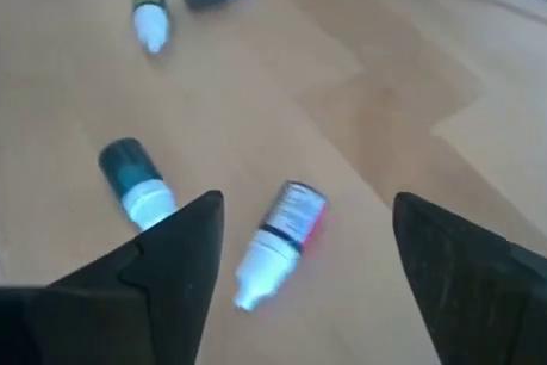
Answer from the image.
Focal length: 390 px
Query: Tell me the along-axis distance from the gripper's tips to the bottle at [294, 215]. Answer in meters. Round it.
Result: Approx. 0.03 meters
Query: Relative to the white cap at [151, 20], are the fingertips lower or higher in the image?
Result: Lower
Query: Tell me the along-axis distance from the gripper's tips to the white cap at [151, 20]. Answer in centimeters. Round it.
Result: Approx. 12 centimeters
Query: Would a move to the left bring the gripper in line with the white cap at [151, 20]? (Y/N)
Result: Y
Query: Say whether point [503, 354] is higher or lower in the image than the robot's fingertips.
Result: Lower
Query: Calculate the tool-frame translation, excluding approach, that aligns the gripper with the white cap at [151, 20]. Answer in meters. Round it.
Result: Left: 0.08 meters; up: 0.05 meters
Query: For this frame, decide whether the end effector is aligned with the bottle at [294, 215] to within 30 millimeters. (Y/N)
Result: Y
